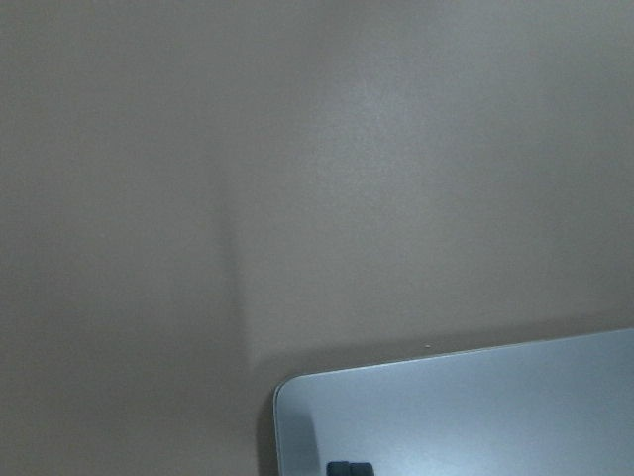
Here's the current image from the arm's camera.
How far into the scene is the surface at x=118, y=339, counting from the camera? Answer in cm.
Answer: 17.9cm, roughly.
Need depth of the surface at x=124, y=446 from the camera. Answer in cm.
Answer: The surface at x=124, y=446 sits about 17.1cm away.
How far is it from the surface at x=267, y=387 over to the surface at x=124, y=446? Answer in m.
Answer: Around 0.057m, point to point.
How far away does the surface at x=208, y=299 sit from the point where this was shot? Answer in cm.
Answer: The camera is 18.9cm from the surface at x=208, y=299.
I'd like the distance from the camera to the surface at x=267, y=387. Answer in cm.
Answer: It's about 18.7cm away.
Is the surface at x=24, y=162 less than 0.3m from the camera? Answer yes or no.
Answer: Yes
